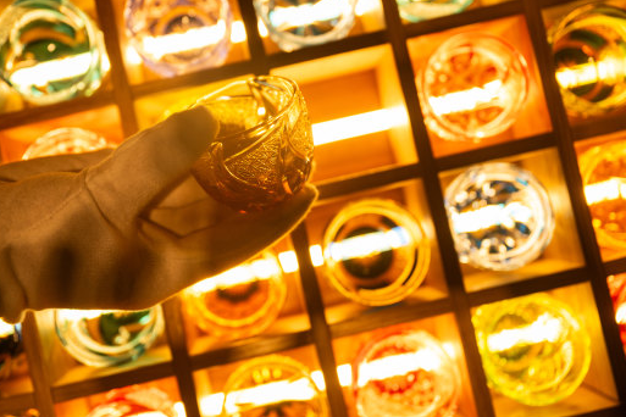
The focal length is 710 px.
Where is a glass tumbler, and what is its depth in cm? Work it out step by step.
Position in the image: (256, 143)
Edges: (241, 210), (272, 77)
Size in pixels = sqrt((272 - 241)^2 + (210 - 77)^2) = 137 px
Real size: about 6.6 cm
Depth = focal length * real size / size in pixels = 710 * 6.6 / 137 = 34.2 cm
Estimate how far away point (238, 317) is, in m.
0.449
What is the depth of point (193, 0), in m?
0.455
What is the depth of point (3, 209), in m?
0.352
